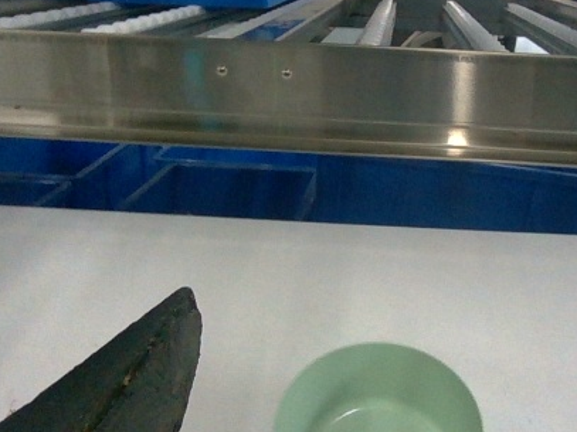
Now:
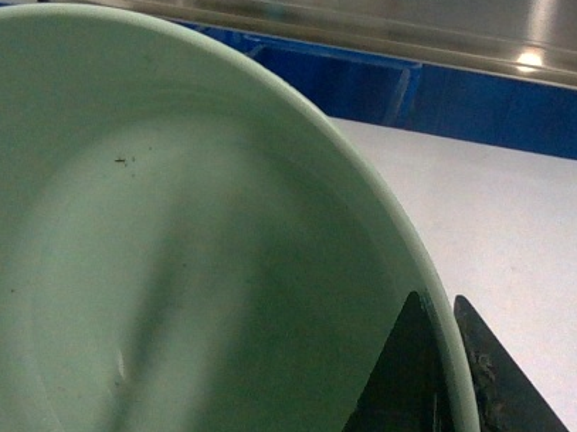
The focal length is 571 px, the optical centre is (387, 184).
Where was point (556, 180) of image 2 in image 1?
[431, 249]
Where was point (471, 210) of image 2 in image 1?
[342, 288]
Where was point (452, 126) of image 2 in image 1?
[354, 216]
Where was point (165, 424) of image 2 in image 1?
out of view
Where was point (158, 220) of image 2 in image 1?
out of view
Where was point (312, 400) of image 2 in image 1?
out of view
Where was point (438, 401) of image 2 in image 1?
on the gripper
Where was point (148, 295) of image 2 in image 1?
out of view
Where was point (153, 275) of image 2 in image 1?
out of view
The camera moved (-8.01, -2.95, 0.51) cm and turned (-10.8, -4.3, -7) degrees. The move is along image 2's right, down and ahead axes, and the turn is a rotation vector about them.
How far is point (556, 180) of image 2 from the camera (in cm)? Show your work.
In image 1: (431, 249)
Lens distortion: small
Corrected for the turn = (431, 249) rotated by (10.8, 4.3, 7) degrees = (472, 149)
Parallax in x = 472 - 556 = -84 px
Pixels from centre = 472 - 387 = 85 px
Depth = (focal length * move right - pixels from centre * move ahead) / parallax = (571 * (-8.01) - 85 * 0.51) / (-84) = (-4573.71 - 43.35) / (-84) = -4617.06 / (-84) = 55.0 cm
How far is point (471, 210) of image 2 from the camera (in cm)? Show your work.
In image 1: (342, 288)
Lens distortion: small
Corrected for the turn = (342, 288) rotated by (10.8, 4.3, 7) degrees = (380, 176)
Parallax in x = 380 - 471 = -91 px
Pixels from centre = 380 - 387 = -7 px
Depth = (focal length * move right - pixels from centre * move ahead) / parallax = (571 * (-8.01) - (-7) * 0.51) / (-91) = (-4573.71 - (-3.57)) / (-91) = -4570.14 / (-91) = 50.2 cm
